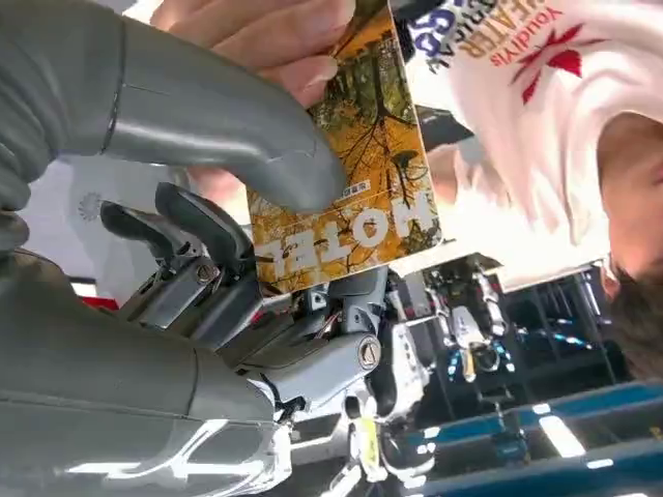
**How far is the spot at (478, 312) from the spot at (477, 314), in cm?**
2.1 cm

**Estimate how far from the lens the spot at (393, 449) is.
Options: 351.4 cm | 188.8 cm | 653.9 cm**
188.8 cm

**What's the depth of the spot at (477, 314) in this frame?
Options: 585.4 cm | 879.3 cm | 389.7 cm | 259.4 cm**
389.7 cm

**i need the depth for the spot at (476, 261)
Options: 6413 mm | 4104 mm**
4104 mm

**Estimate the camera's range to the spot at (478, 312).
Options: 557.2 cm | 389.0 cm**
389.0 cm

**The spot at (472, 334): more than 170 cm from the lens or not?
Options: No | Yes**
Yes

